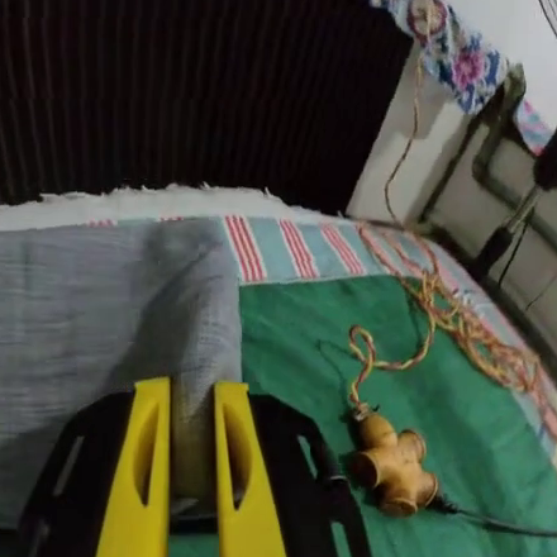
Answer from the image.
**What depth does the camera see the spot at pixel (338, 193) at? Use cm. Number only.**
85.8

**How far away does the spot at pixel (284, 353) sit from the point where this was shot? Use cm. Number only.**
43.6

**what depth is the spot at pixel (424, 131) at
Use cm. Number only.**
106.3

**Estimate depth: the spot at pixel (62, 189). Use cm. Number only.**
52.0

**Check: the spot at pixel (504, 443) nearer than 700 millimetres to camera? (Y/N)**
Y.

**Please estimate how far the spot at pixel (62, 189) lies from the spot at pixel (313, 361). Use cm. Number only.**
47.4

